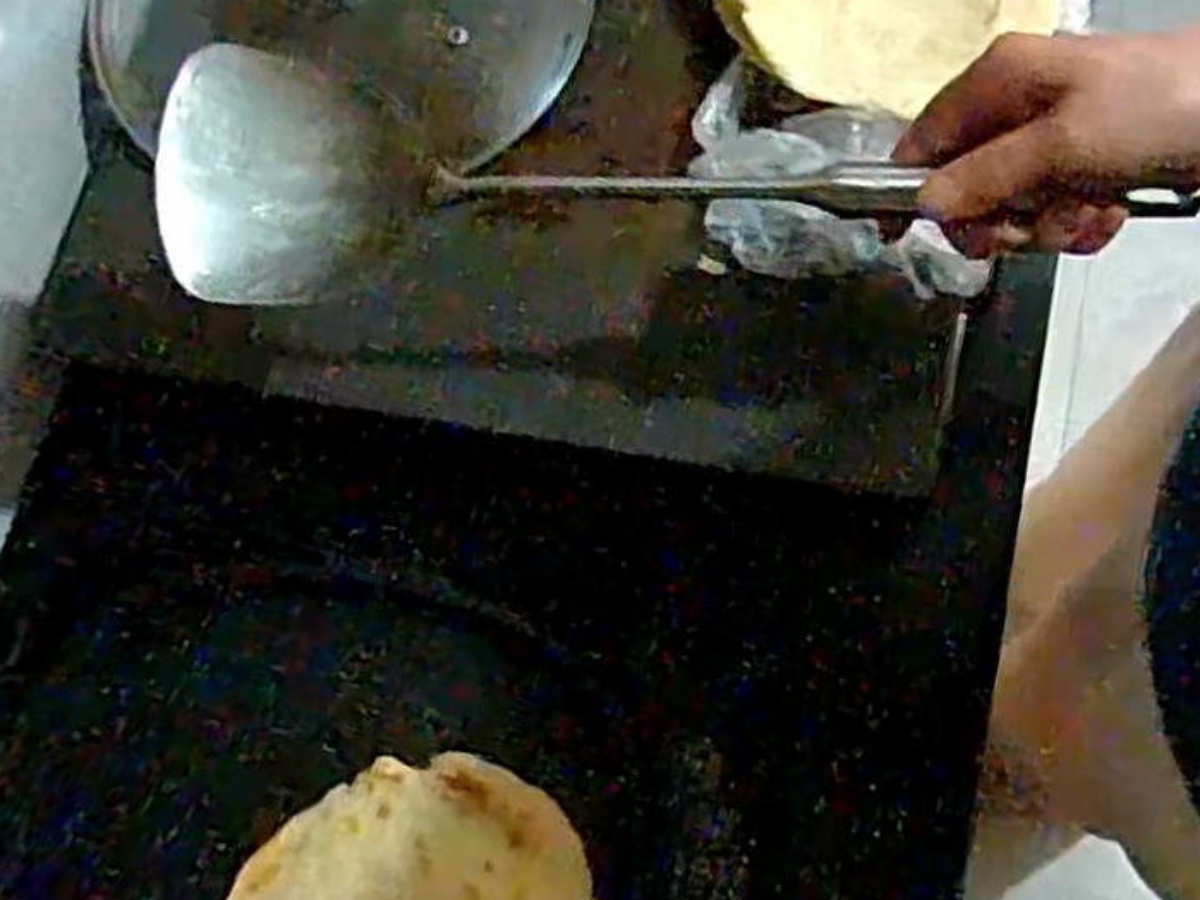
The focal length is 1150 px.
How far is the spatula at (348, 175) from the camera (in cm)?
43.3
